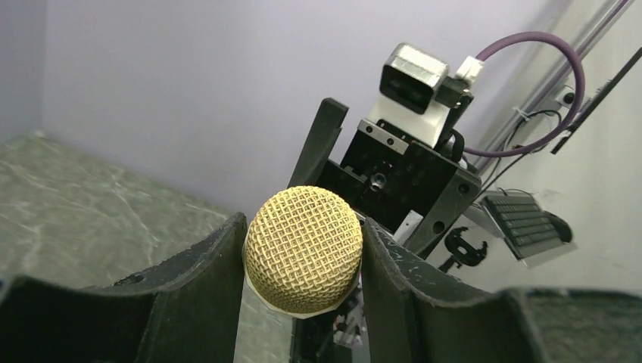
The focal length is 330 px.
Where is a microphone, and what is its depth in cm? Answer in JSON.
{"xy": [303, 238], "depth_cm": 11.8}
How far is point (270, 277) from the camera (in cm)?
11.3
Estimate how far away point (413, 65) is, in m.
0.227
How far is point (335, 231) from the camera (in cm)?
12.1
